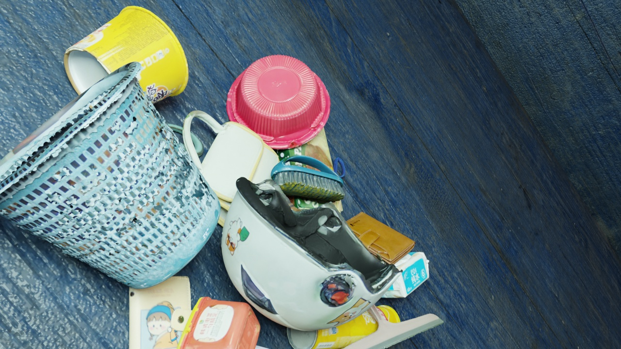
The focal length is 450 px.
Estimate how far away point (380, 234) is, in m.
0.864
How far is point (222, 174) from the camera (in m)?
0.678
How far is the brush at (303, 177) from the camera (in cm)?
75.3
